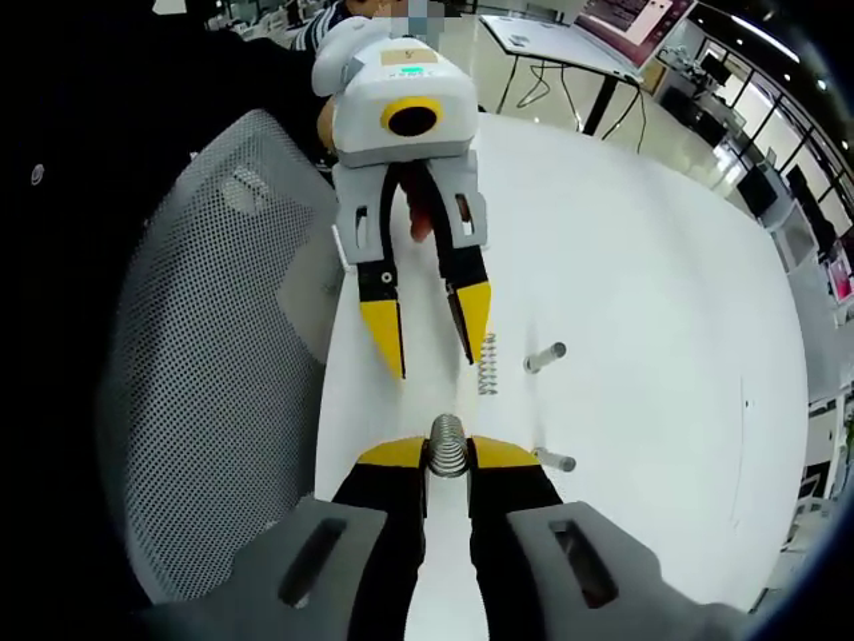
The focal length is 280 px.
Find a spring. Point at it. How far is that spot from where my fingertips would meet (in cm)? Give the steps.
Where the fingertips would meet: at (445, 446), depth ≈ 12.5 cm
Spring: at (487, 367), depth ≈ 24.0 cm
Ahead = object depth - fingertip depth = 24.0 - 12.5 = 11.5 cm
Right of the fingertips ≈ 4.0 cm
Down from the fingertips ≈ -1.8 cm
Distance = sqrt(ahead^2 + right^2 + down^2) = sqrt(11.5^2 + 4.0^2 + (-1.8)^2) = 12.3 cm
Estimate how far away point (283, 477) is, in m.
0.201
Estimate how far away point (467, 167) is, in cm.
15.3
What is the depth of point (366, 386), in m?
0.233
